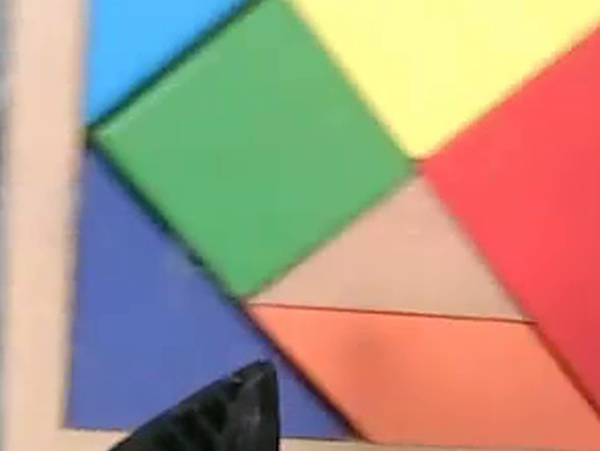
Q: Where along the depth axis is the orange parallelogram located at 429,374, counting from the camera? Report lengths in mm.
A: around 183 millimetres
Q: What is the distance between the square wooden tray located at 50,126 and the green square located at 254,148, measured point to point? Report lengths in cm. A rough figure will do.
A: around 3 centimetres
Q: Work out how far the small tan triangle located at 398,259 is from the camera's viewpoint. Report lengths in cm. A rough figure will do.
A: around 17 centimetres
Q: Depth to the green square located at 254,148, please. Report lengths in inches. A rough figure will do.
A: around 6 inches
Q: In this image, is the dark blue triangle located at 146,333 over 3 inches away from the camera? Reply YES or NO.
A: YES
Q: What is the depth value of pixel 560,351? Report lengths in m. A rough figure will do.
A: around 0.19 metres
